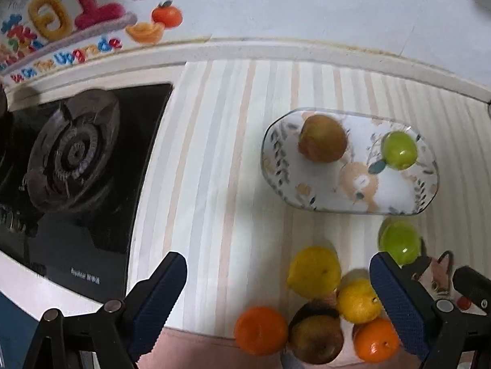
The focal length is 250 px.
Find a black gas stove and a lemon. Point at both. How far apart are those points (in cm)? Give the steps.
Black gas stove: at (73, 152), depth ~ 34.7 cm
Lemon: at (313, 271), depth ~ 25.7 cm
Gap in the image plane ~ 45.1 cm
Depth gap = 34.7 - 25.7 = 9.0 cm
Distance = sqrt(gap in the image plane**2 + depth gap**2) = sqrt(45.1**2 + 9.0**2) = 46.0 cm
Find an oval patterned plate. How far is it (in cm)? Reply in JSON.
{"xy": [396, 192], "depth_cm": 34.6}
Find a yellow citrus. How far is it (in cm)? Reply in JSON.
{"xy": [358, 300], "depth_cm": 25.7}
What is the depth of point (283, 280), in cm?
30.9
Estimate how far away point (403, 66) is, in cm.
41.9
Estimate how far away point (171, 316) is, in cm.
28.5
